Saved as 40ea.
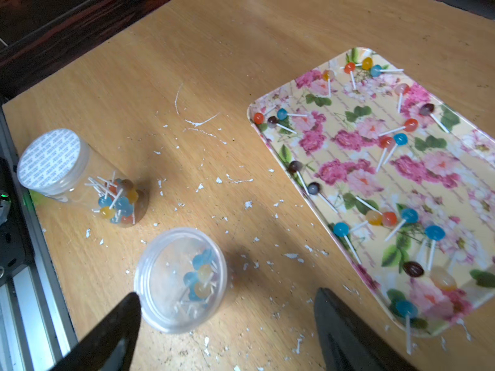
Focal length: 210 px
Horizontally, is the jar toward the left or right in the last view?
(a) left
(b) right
(a)
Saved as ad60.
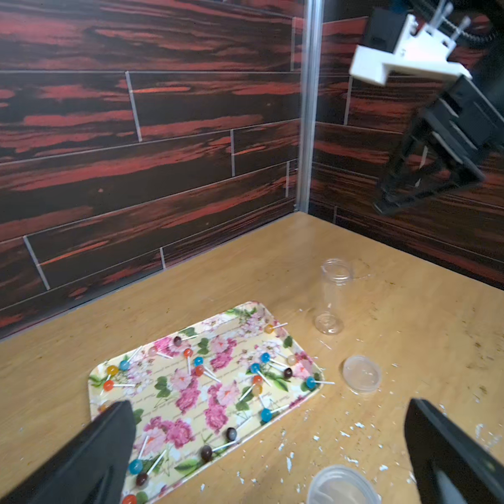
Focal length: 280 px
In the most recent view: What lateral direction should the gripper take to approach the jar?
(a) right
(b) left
(a)
